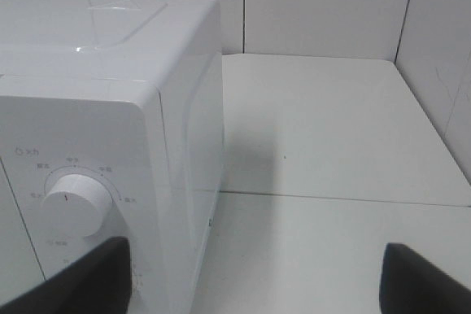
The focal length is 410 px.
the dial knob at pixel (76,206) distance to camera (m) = 0.246
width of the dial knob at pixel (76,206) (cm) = 3.5
